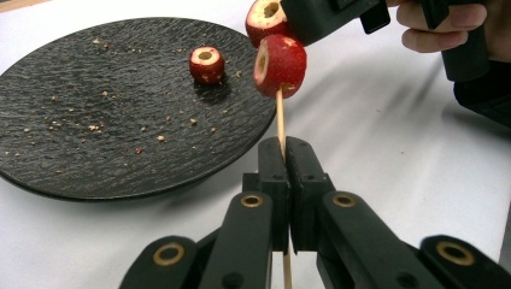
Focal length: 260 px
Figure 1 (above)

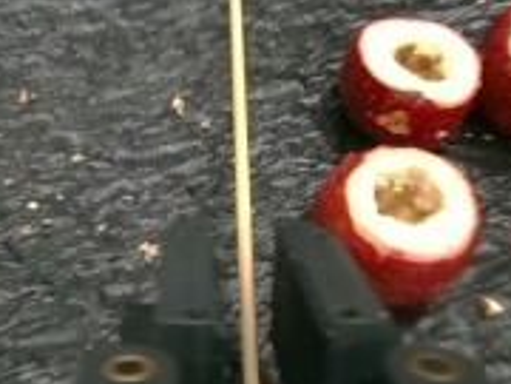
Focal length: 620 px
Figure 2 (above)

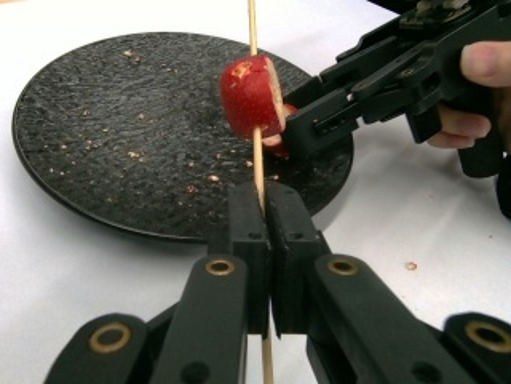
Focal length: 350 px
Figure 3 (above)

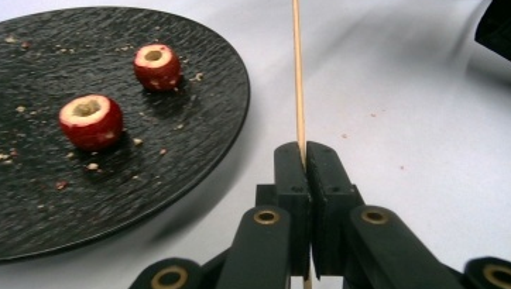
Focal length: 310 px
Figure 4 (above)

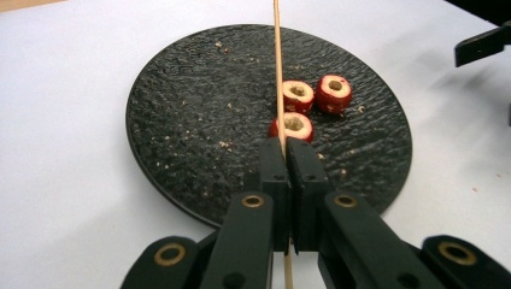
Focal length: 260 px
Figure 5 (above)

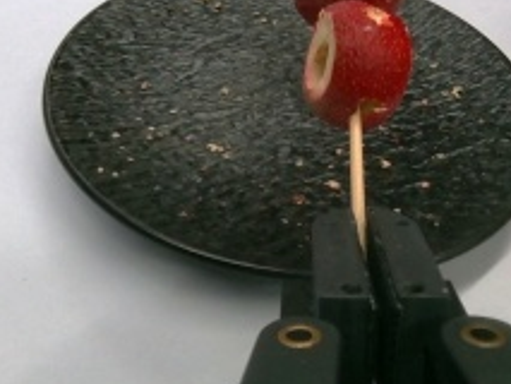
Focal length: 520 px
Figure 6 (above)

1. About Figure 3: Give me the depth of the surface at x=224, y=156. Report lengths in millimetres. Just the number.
214
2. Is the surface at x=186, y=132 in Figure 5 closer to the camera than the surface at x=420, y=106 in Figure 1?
yes
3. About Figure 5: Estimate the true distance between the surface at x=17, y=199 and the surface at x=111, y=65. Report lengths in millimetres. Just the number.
129
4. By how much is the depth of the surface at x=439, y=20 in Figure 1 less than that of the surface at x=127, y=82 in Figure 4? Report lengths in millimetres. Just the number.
75
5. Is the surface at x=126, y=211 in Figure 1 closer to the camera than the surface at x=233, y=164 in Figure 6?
yes
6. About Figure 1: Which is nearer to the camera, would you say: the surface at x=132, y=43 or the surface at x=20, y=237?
surface at x=20, y=237
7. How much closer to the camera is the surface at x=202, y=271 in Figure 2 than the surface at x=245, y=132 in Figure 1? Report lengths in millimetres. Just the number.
89
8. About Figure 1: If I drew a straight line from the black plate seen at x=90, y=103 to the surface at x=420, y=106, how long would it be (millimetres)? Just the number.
274
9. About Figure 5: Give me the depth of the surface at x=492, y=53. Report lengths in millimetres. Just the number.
249
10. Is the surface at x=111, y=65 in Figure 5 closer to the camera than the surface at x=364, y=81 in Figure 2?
no
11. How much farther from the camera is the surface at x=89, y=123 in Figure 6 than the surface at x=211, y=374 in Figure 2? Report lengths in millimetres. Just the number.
133
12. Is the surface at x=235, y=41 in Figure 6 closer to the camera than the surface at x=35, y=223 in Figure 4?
no
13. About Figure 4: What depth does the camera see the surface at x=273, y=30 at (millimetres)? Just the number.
288
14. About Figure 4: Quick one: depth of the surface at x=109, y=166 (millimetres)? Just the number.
165
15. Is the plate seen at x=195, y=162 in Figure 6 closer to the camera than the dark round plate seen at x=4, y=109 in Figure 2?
no
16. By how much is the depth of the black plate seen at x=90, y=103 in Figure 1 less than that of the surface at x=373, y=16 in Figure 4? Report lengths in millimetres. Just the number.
116
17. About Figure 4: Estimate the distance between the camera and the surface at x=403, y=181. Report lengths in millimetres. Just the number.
176
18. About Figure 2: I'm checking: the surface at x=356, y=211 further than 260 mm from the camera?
no
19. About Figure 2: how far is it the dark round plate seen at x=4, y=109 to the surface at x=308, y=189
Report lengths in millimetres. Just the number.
69
